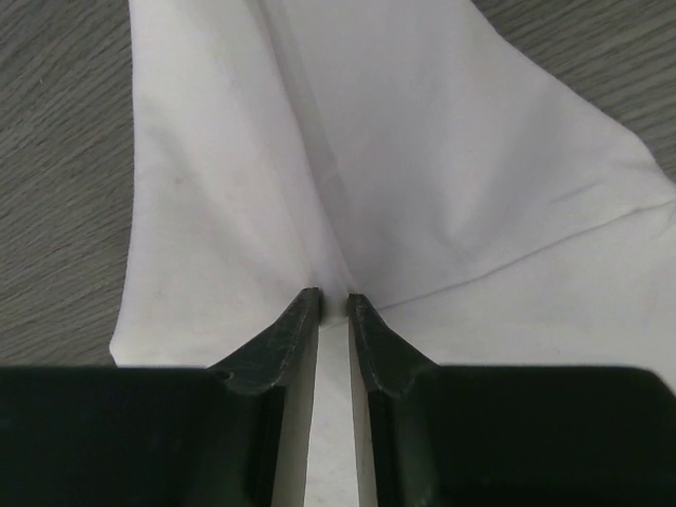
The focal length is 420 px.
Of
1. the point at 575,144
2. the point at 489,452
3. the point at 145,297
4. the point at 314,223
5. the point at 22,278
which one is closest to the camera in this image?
the point at 489,452

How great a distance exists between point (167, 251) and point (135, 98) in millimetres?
58

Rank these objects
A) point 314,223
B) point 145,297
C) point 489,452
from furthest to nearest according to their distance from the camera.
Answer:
point 145,297
point 314,223
point 489,452

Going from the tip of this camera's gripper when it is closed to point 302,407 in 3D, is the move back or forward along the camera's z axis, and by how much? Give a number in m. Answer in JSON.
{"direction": "back", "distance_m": 0.061}

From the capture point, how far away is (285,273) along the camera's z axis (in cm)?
15.5

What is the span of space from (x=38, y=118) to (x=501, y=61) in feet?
0.569

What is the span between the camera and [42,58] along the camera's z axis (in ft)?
0.508

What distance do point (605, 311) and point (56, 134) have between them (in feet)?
0.690

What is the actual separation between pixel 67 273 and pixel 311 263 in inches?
4.75

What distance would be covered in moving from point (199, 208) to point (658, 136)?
0.482ft

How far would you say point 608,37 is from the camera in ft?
0.348

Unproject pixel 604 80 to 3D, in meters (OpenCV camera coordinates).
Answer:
(0.071, -0.046, 0.109)

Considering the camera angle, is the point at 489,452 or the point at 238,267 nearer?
the point at 489,452

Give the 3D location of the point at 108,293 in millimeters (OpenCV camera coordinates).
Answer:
(-104, 18, 185)

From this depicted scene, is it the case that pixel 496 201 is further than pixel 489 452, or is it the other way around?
pixel 496 201

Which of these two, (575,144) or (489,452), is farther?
(575,144)

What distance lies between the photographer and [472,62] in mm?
115

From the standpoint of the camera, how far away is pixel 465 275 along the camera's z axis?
136mm

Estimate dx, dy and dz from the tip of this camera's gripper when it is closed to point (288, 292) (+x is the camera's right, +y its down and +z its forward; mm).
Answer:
(-17, -3, 9)

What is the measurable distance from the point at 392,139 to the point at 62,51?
0.127m

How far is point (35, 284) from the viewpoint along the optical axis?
0.196 metres

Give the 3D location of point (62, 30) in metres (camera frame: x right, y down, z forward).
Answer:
(-0.101, -0.081, 0.149)

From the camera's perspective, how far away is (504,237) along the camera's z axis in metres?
0.128

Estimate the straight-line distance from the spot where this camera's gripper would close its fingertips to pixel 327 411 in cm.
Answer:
5.3

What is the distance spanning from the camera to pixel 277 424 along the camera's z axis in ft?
0.176

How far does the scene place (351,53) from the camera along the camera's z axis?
0.406 feet

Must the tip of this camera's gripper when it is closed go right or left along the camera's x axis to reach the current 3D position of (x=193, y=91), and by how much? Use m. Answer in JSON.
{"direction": "left", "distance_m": 0.047}
